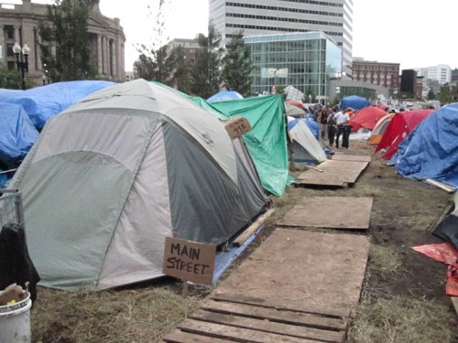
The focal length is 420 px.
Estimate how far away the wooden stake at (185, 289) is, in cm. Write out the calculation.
Edges: (185, 280), (184, 296)
Actual size ≈ 15.5 cm
Size in the image = √((185 - 184)² + (296 - 280)²) = 16 px
Distance = focal length × actual size / size in the image = 420 × 15.5 / 16 = 406.9 cm
